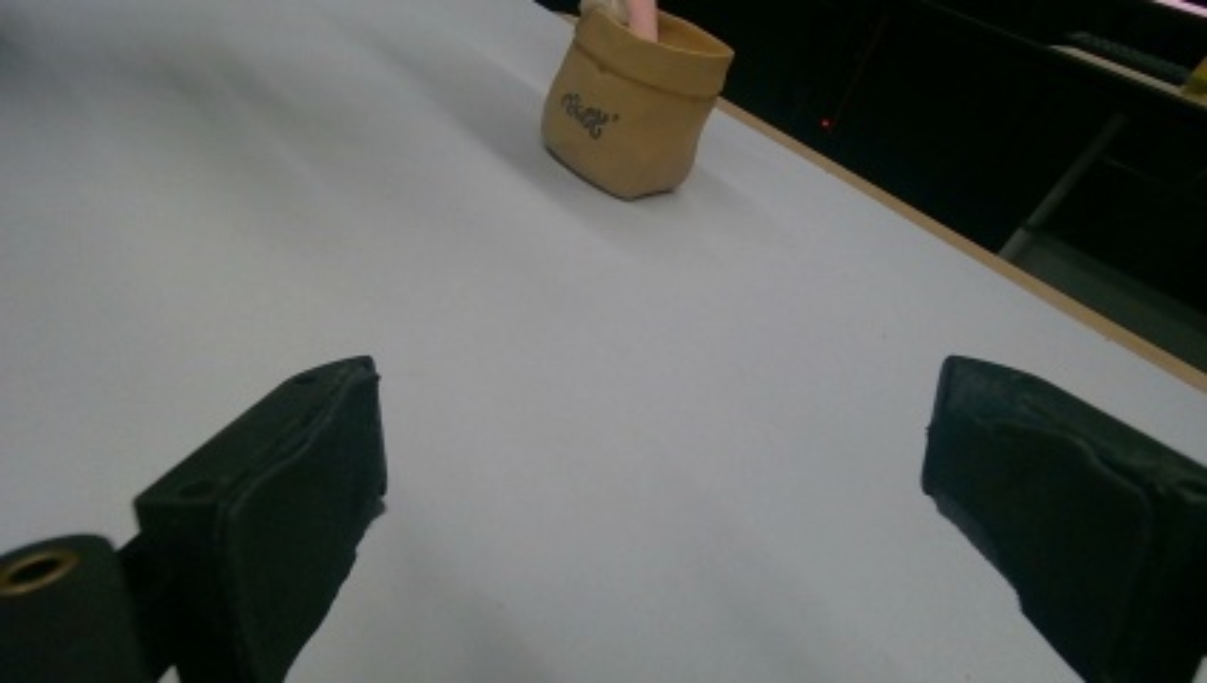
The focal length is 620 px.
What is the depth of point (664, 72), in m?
0.281
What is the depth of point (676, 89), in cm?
28.8
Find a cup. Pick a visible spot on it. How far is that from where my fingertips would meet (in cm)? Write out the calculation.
Where the fingertips would meet: at (651, 377), depth ≈ 11.2 cm
Cup: at (636, 106), depth ≈ 29.1 cm
Ahead = object depth - fingertip depth = 29.1 - 11.2 = 17.9 cm
Right of the fingertips ≈ 0.7 cm
Down from the fingertips ≈ -11.7 cm
Total distance = √(ahead² + right² + down²) = √(17.9² + 0.7² + (-11.7)²) = 21.4 cm
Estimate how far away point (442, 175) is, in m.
0.289
